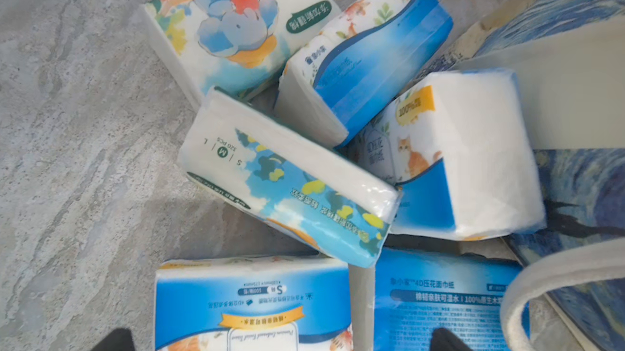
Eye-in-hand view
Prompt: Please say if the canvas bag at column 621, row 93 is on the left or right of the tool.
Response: Right.

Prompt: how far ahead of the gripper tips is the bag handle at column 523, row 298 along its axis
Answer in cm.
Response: 6.7 centimeters.

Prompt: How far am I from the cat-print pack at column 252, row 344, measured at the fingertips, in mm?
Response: 119 millimeters.

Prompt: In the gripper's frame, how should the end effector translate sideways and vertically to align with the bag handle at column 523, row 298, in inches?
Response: Right: 5.5 inches; down: 2.4 inches.

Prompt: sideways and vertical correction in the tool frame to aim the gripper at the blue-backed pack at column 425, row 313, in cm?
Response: Right: 10.1 centimeters; down: 10.4 centimeters.

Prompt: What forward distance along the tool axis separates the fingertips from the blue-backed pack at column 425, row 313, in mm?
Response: 92 millimeters.

